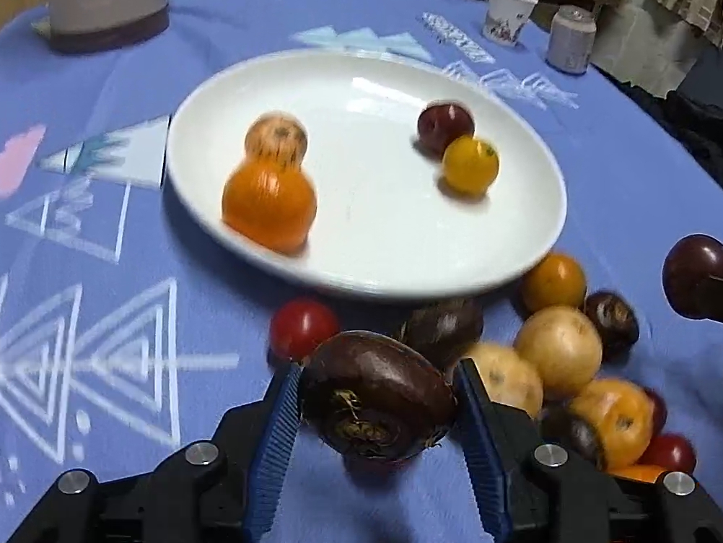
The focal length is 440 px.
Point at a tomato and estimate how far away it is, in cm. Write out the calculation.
Position in the image: (301, 325)
Opposite edges: (271, 350), (326, 306)
Size in pixels = √((326 − 271)² + (350 − 306)²) = 70 px
Real size ≈ 3.0 cm
Distance from the camera = focal length × real size / size in pixels = 440 × 3.0 / 70 = 18.9 cm
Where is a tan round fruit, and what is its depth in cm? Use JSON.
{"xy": [558, 341], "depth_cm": 18.9}
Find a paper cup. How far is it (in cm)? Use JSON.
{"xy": [510, 5], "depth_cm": 53.9}
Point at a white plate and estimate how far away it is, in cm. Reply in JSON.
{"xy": [390, 237], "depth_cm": 25.2}
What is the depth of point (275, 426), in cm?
9.1
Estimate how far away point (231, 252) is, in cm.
23.1
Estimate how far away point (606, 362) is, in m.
0.227
